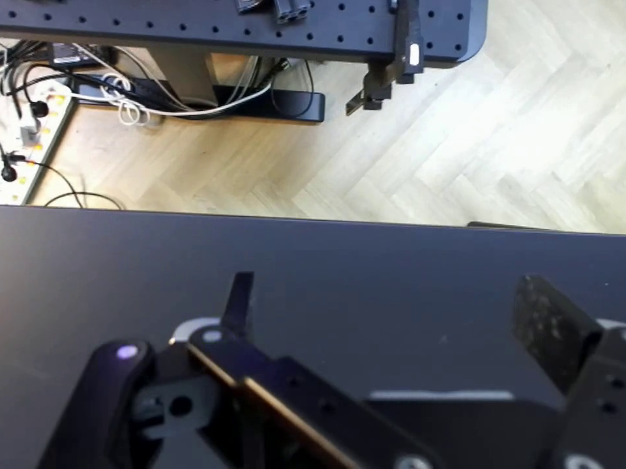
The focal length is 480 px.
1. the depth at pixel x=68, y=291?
18.1 in
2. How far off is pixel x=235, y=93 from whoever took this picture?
46.8 in
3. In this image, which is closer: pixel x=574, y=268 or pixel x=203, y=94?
pixel x=574, y=268
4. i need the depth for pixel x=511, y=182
53.4 in
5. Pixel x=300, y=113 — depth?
48.4 in
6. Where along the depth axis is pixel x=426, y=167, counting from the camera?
52.1 in
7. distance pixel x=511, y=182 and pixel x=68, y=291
47.8 in
